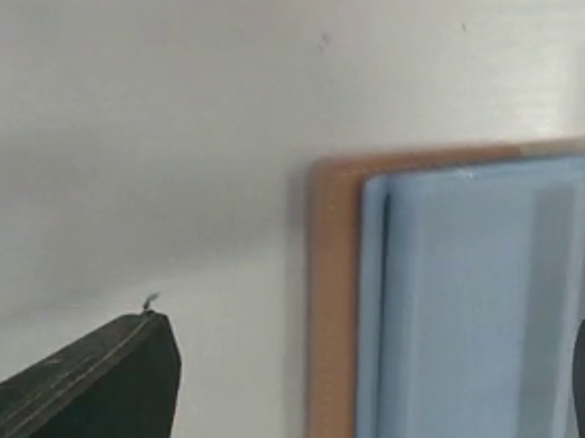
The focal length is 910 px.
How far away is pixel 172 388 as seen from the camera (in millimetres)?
153

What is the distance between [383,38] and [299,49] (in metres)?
0.021

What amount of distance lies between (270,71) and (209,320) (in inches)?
2.36

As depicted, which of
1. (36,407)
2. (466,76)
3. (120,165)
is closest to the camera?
(36,407)

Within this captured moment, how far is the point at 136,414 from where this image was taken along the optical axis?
0.134 metres

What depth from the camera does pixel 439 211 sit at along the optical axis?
225 mm

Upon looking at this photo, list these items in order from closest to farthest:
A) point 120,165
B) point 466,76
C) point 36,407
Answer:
point 36,407 → point 120,165 → point 466,76

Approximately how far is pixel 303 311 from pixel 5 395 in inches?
4.85

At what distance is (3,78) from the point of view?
0.620ft

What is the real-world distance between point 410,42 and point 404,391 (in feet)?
0.290

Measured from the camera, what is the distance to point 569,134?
23.8 cm

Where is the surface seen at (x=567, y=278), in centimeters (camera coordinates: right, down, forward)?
(7.5, 1.6, 24.0)

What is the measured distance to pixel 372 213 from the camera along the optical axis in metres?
0.222

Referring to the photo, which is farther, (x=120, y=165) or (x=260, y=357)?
(x=260, y=357)

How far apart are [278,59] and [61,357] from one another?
103 mm

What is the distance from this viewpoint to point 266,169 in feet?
0.697

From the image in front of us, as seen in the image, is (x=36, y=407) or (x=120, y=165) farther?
(x=120, y=165)

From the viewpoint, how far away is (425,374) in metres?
0.233

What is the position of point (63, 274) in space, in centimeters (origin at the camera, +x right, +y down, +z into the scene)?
(-4.9, 1.2, 20.4)

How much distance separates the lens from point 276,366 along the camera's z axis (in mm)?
227

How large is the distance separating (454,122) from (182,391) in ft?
0.307

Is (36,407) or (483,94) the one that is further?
(483,94)

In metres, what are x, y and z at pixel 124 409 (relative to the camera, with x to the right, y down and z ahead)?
(-0.023, 0.026, 0.128)
